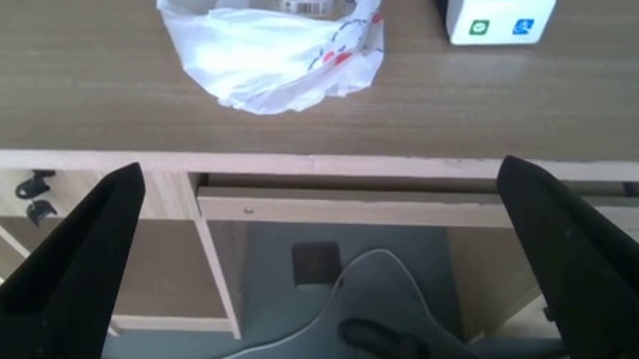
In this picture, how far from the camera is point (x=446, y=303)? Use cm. 107.3
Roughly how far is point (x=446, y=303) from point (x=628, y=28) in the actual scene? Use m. 0.690
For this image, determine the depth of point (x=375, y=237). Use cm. 115.0
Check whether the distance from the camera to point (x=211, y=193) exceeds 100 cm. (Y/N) N
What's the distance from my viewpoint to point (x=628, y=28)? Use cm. 55.1
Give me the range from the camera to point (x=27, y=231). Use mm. 621
